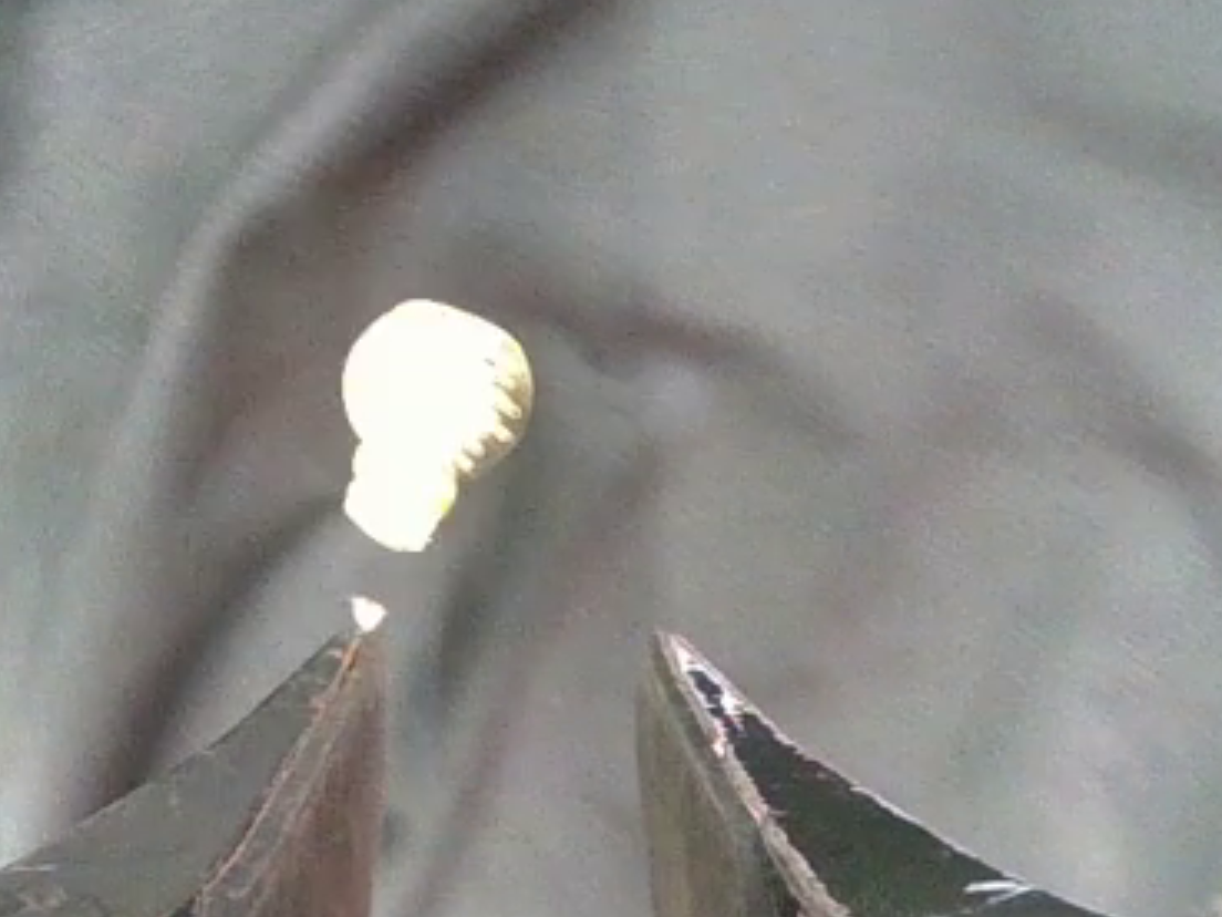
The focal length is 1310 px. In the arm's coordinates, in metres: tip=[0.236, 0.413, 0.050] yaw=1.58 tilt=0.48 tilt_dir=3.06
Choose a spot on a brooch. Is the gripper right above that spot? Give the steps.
Brooch: at (430, 413)
Where the gripper would land: (499, 539)
Offset right in the image ≈ -0.010 m
Offset up in the image ≈ 0.018 m
Image right, in the arm's axes = (cos(yaw), sin(yaw)) = (cos(1.58), sin(1.58)) = (-0.009, 1.000)
Image up, in the arm's axes = (-sin(yaw), cos(yaw)) = (-1.000, -0.009)
Move = offset right * image right + offset up * image up = -0.010 * (-0.009, 1.000) + 0.018 * (-1.000, -0.009) = (-0.018, -0.010) m
New position = tip + move = (0.236, 0.413) + (-0.018, -0.010) = (0.218, 0.403) m
Length of the move = sqrt((-0.018)^2 + (-0.010)^2) = 0.021 m
Lined up (within 0.02 m)? 0.021 >= 0.02, so no
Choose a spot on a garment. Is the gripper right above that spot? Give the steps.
Garment: at (1027, 187)
Where the gripper would land: (499, 539)
Offset right in the image ≈ 0.065 m
Offset up in the image ≈ 0.048 m
Image right, in the arm's axes = (cos(yaw), sin(yaw)) = (cos(1.58), sin(1.58)) = (-0.009, 1.000)
Image up, in the arm's axes = (-sin(yaw), cos(yaw)) = (-1.000, -0.009)
Move = offset right * image right + offset up * image up = 0.065 * (-0.009, 1.000) + 0.048 * (-1.000, -0.009) = (-0.049, 0.065) m
New position = tip + move = (0.236, 0.413) + (-0.049, 0.065) = (0.187, 0.478) m
Length of the move = sqrt((-0.049)^2 + 0.065^2) = 0.081 m
Lined up (within 0.02 m)? 0.081 >= 0.02, so no
